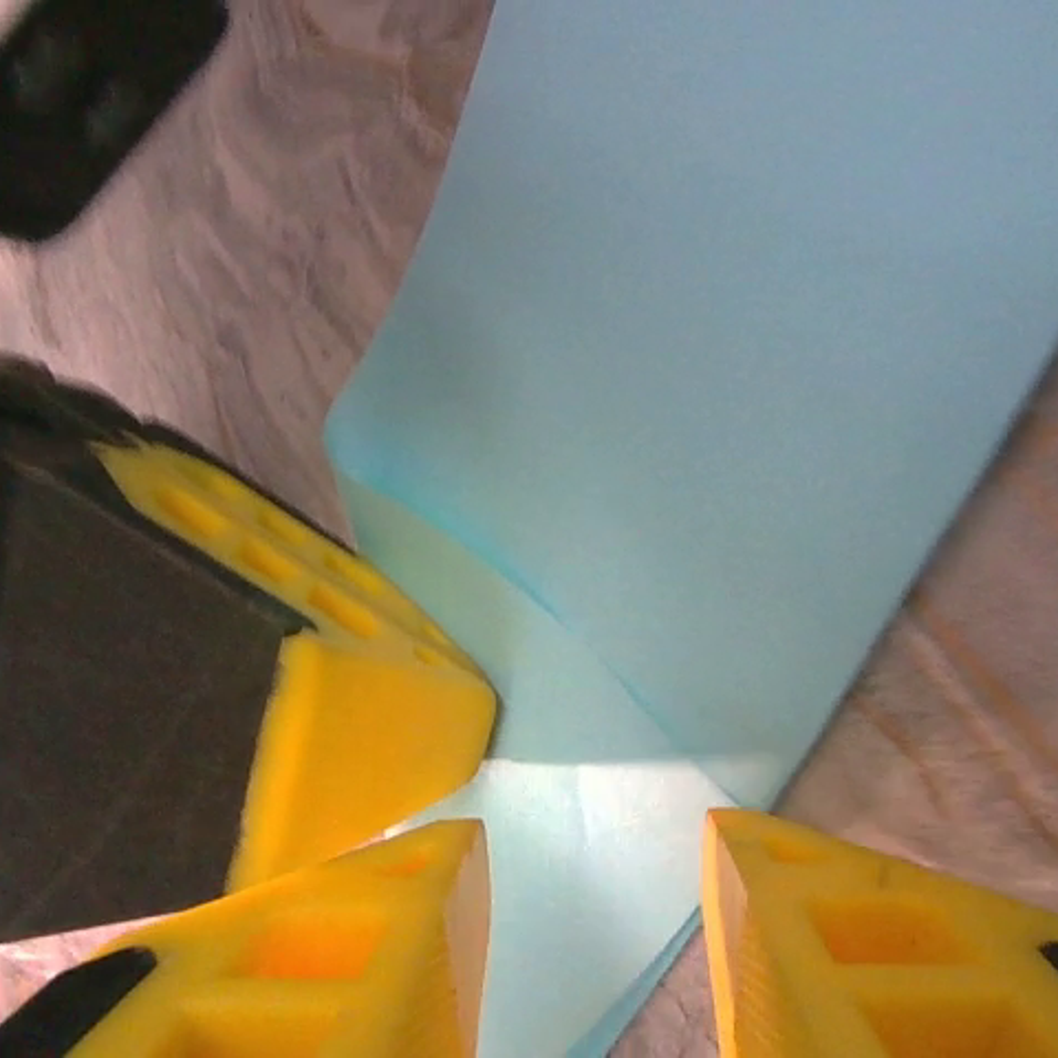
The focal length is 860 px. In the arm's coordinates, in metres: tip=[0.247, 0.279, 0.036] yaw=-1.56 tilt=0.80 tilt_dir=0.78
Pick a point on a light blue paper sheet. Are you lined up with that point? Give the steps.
Light blue paper sheet: at (752, 270)
Where the gripper would land if lowered straight down: (694, 817)
Error right in the image ≈ 0.013 m
Error up in the image ≈ 0.069 m
Image right, in the arm's axes = (cos(yaw), sin(yaw)) = (cos(-1.56), sin(-1.56)) = (0.011, -1.000)
Image up, in the arm's axes = (-sin(yaw), cos(yaw)) = (1.000, 0.011)
Move = error right · image right + error up · image up = 0.013 · (0.011, -1.000) + 0.069 · (1.000, 0.011) = (0.069, -0.012) m
Goal = tip + move = (0.247, 0.279) + (0.069, -0.012) = (0.316, 0.267) m
Length of the move = √(0.069² + (-0.012)²) = 0.070 m
Lined up (within 0.02 m)? 0.070 ≥ 0.02, so no
